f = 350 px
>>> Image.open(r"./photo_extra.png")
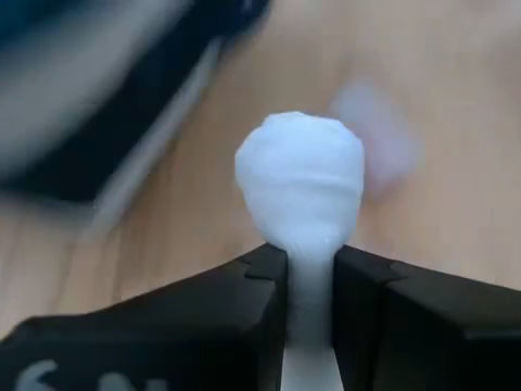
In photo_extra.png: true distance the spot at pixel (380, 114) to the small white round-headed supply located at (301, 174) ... 15.7 cm
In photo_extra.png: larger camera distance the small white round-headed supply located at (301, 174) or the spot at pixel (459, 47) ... the spot at pixel (459, 47)
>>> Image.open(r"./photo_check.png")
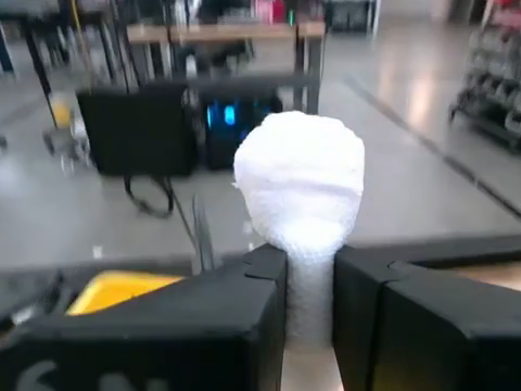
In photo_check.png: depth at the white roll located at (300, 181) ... 9.8 cm
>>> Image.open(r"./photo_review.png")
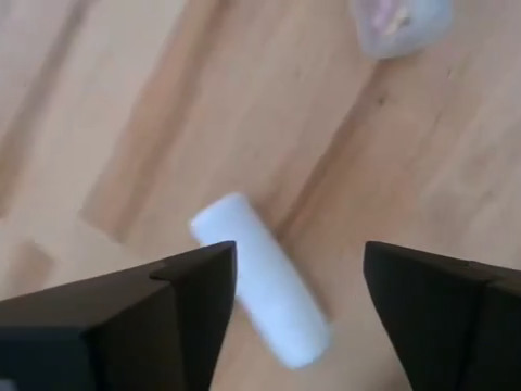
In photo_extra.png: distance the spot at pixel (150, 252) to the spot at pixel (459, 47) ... 26.1 cm
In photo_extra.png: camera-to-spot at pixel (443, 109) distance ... 22.9 cm
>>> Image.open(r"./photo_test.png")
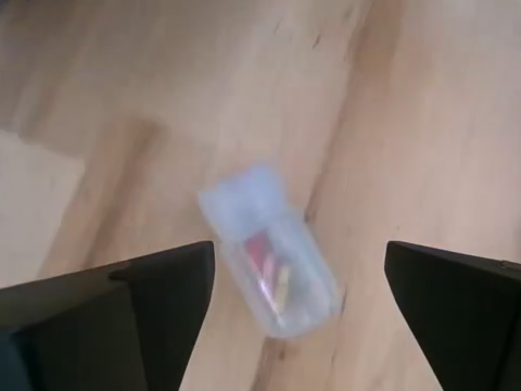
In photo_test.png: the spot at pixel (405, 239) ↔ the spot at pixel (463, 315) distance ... 10.7 cm
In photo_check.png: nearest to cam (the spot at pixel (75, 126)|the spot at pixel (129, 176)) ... the spot at pixel (129, 176)
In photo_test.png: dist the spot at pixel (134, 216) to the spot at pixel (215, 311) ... 5.1 cm
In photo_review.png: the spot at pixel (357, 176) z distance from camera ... 16.0 cm
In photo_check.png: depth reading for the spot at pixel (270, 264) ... 7.7 cm
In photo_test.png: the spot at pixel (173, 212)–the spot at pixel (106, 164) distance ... 3.3 cm
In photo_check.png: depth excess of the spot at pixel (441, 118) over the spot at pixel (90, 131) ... 99.5 cm
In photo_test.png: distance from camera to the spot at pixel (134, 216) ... 14.2 cm
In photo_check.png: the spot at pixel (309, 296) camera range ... 9.1 cm
